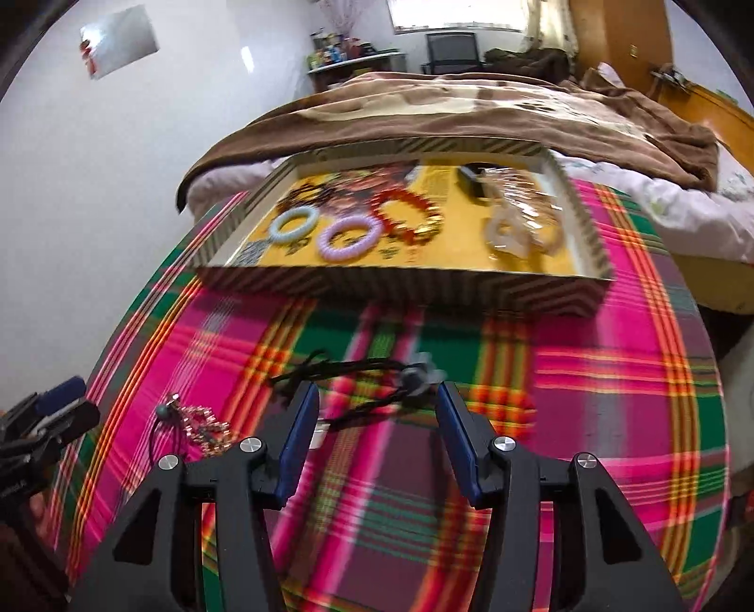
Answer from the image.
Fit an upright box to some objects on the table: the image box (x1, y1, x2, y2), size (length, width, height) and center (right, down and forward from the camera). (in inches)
1. striped cardboard box: [192, 137, 613, 317]; [14.8, 9.6, 1.2]; [0.5, -4.1, 9.9] in

